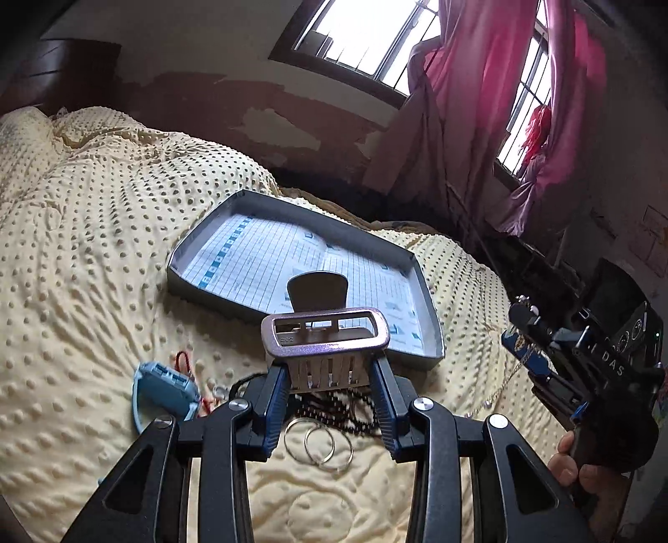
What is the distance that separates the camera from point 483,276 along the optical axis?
2.106ft

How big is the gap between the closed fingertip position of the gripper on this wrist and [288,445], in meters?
0.11

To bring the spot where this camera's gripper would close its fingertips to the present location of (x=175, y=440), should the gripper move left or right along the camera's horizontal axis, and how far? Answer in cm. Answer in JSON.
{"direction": "left", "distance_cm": 4.6}

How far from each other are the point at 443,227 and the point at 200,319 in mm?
1211

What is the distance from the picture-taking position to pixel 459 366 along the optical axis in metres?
0.34

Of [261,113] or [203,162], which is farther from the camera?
[261,113]

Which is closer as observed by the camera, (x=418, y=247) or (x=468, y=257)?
(x=418, y=247)

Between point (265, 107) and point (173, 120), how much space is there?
468mm

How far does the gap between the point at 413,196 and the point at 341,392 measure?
110.8 centimetres

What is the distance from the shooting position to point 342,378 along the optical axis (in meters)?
0.12

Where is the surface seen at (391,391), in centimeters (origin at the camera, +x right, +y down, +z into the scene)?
(2.2, 3.5, 8.4)

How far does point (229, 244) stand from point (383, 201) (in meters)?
0.95

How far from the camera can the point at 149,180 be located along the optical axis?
326 mm

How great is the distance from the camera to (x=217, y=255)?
316mm

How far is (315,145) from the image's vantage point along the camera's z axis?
1.02 m

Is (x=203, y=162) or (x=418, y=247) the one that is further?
(x=418, y=247)

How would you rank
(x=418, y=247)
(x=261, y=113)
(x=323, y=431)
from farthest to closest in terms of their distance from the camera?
(x=261, y=113), (x=418, y=247), (x=323, y=431)

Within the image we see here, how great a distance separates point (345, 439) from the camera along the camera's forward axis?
20.6 cm

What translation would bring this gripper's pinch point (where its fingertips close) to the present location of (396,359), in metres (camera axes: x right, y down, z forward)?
(0.078, 0.045, 0.157)

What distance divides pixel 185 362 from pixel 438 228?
4.089ft

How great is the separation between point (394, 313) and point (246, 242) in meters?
0.24

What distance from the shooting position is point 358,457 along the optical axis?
194 mm

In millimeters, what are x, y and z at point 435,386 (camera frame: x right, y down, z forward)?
(136, 123, 296)

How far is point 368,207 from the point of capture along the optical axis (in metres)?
1.14

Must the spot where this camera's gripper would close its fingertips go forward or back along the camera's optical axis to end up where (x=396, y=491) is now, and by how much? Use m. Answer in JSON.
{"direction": "forward", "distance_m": 0.037}

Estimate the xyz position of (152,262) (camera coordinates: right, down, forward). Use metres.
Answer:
(-0.201, -0.032, 0.240)

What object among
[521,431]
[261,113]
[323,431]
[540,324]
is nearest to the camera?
[540,324]
